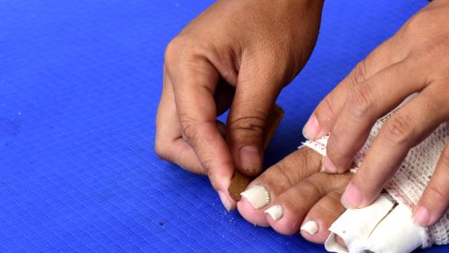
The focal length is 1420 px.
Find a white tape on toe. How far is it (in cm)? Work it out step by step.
Pixel: (357, 228)
Opposite edges: (330, 251), (389, 197)
Span in pixels = sqrt((389 - 330)**2 + (251 - 197)**2) = 80 px
Real span ~ 5.2 cm
Distance = focal length * real span / span in pixels = 1420 * 5.2 / 80 = 92.3 cm
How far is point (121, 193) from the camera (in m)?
1.006
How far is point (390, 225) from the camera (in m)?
0.917
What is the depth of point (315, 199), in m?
0.952
